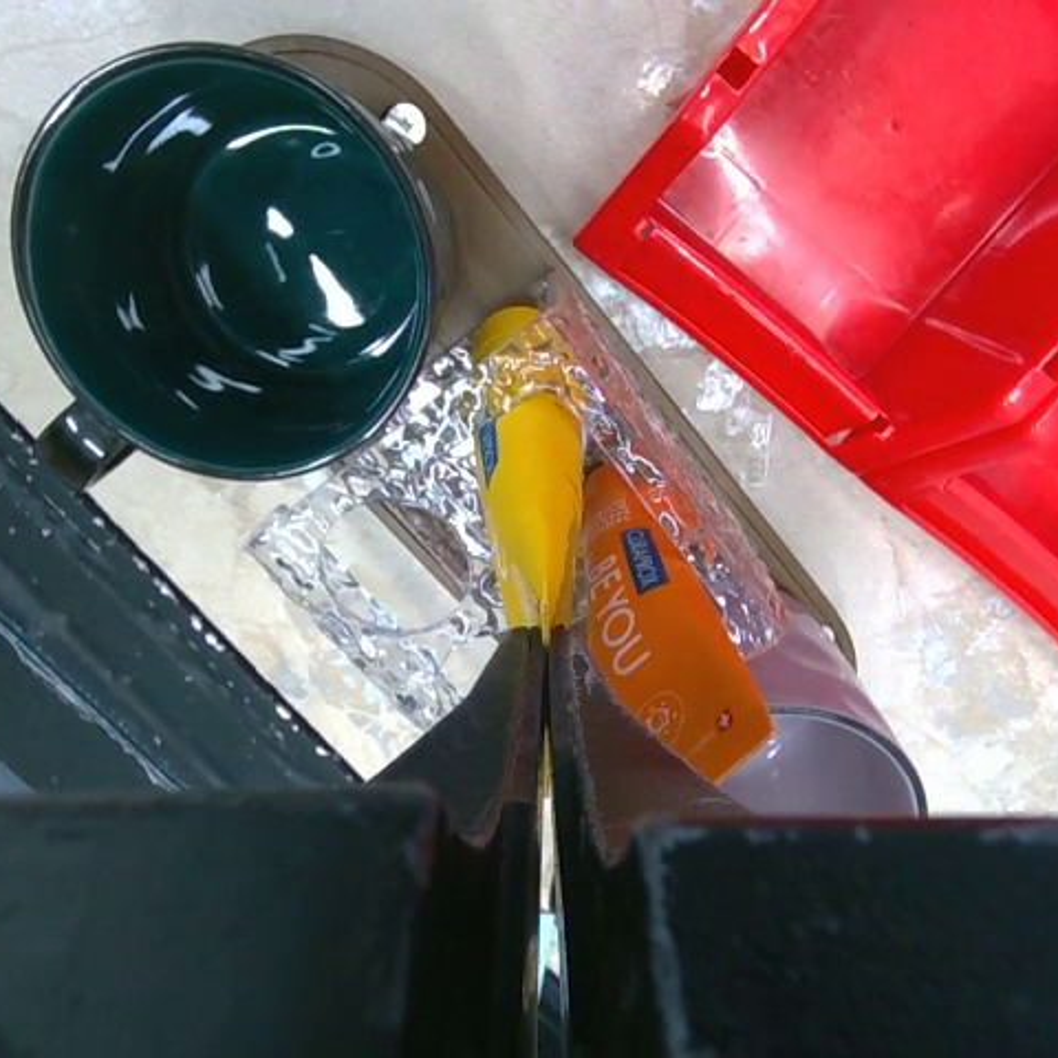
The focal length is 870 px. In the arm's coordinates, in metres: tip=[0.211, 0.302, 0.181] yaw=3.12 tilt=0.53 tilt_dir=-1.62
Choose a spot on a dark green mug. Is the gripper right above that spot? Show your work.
Dark green mug: pixel (230, 254)
Spot straight below the gripper: (544, 432)
Error right in the picture ≈ -0.090 m
Error up in the picture ≈ 0.061 m
Picture right, in the arm's axes = (cos(yaw), sin(yaw)) = (cos(3.12), sin(3.12)) = (-1.000, 0.022)
Picture up, in the arm's axes = (-sin(yaw), cos(yaw)) = (-0.022, -1.000)
Move = error right × picture right + error up × picture up = -0.090 × (-1.000, 0.022) + 0.061 × (-0.022, -1.000) = (0.089, -0.063) m
New position = tip + move = (0.211, 0.302) + (0.089, -0.063) = (0.300, 0.239) m
Length of the move = √(0.089² + (-0.063)²) = 0.109 m
Lined up (within 0.02 m)? 0.109 ≥ 0.02, so no
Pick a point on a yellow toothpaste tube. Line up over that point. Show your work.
Yellow toothpaste tube: pixel (534, 494)
Spot straight below the gripper: (544, 432)
Error right in the picture ≈ -0.001 m
Error up in the picture ≈ 0.022 m (measured parallel to the ground, though from here the point appears below the landing spot)
Picture right, in the arm's axes = (cos(yaw), sin(yaw)) = (cos(3.12), sin(3.12)) = (-1.000, 0.022)
Picture up, in the arm's axes = (-sin(yaw), cos(yaw)) = (-0.022, -1.000)
Move = error right × picture right + error up × picture up = -0.001 × (-1.000, 0.022) + 0.022 × (-0.022, -1.000) = (0.001, -0.022) m
New position = tip + move = (0.211, 0.302) + (0.001, -0.022) = (0.212, 0.280) m
Length of the move = √(0.001² + (-0.022)²) = 0.022 m
Lined up already (within 0.02 m)? 0.022 ≥ 0.02, so no
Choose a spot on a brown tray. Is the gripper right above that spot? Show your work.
Brown tray: pixel (488, 203)
Spot straight below the gripper: (544, 432)
Error right in the picture ≈ -0.016 m
Error up in the picture ≈ 0.075 m
Picture right, in the arm's axes = (cos(yaw), sin(yaw)) = (cos(3.12), sin(3.12)) = (-1.000, 0.022)
Picture up, in the arm's axes = (-sin(yaw), cos(yaw)) = (-0.022, -1.000)
Move = error right × picture right + error up × picture up = -0.016 × (-1.000, 0.022) + 0.075 × (-0.022, -1.000) = (0.014, -0.075) m
New position = tip + move = (0.211, 0.302) + (0.014, -0.075) = (0.225, 0.227) m
Length of the move = √(0.014² + (-0.075)²) = 0.076 m
Lined up (within 0.02 m)? 0.076 ≥ 0.02, so no
